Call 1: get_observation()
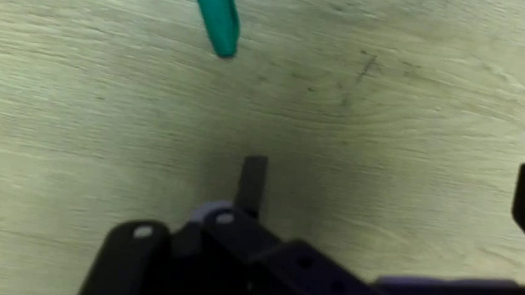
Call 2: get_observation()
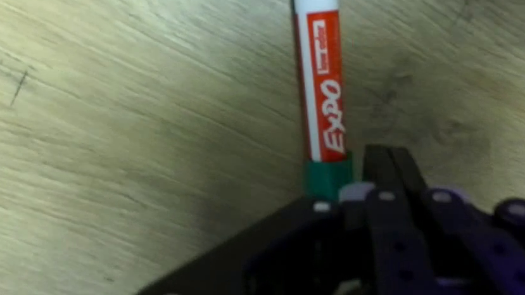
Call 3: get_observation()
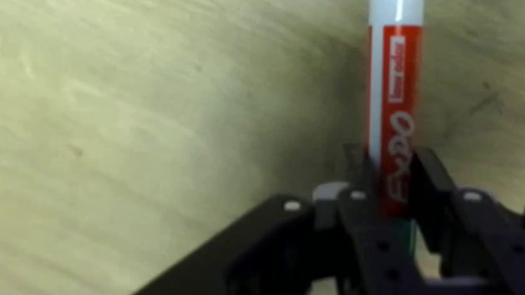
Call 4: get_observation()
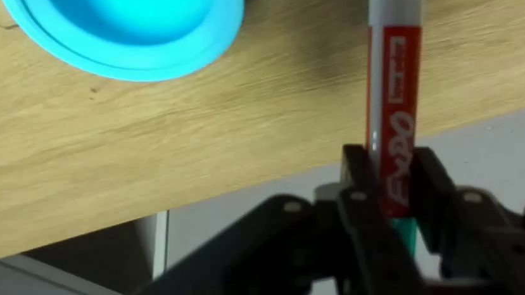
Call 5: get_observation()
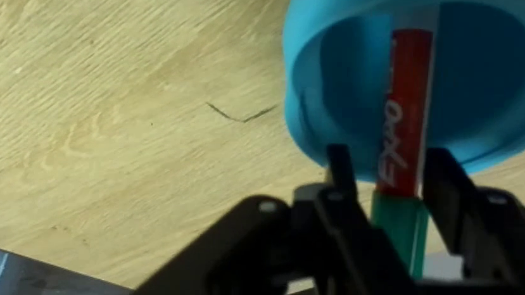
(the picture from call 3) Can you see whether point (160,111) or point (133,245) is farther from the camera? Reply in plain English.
Measured from the camera, the farther of point (160,111) and point (133,245) is point (133,245).
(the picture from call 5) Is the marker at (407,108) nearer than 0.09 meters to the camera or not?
no
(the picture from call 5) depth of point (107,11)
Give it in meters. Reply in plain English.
Point (107,11) has a depth from the camera of 0.211 meters.
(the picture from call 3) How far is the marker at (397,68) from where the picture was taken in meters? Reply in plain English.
The marker at (397,68) sits 0.149 meters from the camera.
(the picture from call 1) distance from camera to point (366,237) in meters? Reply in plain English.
Seen from the camera, point (366,237) lies at a depth of 0.373 meters.
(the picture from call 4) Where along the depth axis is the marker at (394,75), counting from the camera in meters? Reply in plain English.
The distance from the camera to the marker at (394,75) is 0.148 meters.
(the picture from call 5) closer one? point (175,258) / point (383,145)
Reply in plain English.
Of point (383,145) and point (175,258), the one nearer the lens is point (175,258).
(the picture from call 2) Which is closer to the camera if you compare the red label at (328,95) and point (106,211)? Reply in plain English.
Between the red label at (328,95) and point (106,211), the one that comes first in depth is the red label at (328,95).
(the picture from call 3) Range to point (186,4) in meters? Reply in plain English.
Point (186,4) appears at a camera distance of 0.284 meters.
